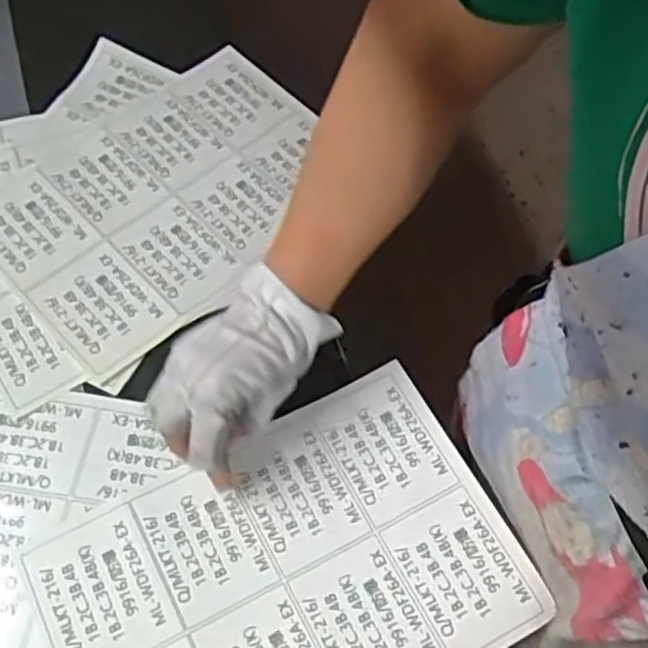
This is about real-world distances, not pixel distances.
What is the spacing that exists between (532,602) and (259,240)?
13.54 inches

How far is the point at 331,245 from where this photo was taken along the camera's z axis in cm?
45.6

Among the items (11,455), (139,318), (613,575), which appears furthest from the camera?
(139,318)

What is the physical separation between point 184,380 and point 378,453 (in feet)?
0.487

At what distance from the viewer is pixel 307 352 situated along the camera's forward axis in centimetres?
48.2

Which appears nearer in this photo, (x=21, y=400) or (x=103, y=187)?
(x=21, y=400)

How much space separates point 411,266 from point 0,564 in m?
0.506

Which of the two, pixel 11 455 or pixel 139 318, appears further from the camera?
pixel 139 318

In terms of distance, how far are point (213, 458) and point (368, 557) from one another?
4.87 inches

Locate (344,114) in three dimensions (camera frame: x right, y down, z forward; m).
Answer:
(0.011, -0.112, 0.415)

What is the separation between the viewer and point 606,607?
38.6cm

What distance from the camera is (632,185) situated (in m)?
0.244

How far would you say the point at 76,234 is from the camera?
607mm

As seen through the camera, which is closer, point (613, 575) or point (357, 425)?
point (613, 575)

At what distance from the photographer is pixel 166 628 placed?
0.451m

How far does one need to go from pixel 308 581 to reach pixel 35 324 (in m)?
0.285

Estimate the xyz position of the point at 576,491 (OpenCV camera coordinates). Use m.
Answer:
(0.138, 0.092, 0.395)

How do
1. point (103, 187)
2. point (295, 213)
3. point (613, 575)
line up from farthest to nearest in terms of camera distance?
point (103, 187) → point (295, 213) → point (613, 575)

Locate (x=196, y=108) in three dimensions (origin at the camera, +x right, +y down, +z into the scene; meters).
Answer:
(-0.113, -0.188, 0.681)

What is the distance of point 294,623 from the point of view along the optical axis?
0.455 m

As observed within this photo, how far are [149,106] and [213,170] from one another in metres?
0.096

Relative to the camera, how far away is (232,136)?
2.172 feet

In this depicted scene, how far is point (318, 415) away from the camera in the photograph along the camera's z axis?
53.0 cm
